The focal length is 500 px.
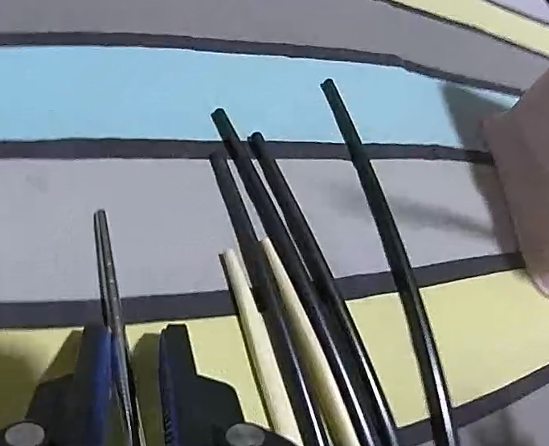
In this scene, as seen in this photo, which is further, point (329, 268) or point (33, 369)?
point (329, 268)

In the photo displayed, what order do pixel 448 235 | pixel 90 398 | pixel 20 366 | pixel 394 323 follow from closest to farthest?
pixel 90 398 → pixel 20 366 → pixel 394 323 → pixel 448 235

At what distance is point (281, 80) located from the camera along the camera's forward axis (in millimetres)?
187

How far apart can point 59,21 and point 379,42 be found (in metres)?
0.149

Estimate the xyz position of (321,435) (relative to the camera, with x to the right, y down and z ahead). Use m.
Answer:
(0.016, 0.058, 0.130)

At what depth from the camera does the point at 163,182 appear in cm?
14.5

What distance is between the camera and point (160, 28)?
0.175m

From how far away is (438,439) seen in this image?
146 mm

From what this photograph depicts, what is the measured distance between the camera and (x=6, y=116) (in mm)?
133

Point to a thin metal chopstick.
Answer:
(111, 280)

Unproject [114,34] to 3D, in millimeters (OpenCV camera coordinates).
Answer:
(-56, -70, 165)

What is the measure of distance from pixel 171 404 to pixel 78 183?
0.247 ft

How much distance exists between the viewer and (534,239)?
199 mm

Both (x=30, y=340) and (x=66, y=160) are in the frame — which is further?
(x=66, y=160)

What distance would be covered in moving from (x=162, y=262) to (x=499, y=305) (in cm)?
13.3

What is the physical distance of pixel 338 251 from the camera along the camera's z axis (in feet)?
0.524

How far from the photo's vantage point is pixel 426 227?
0.597ft

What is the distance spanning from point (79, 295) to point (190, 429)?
5.6cm
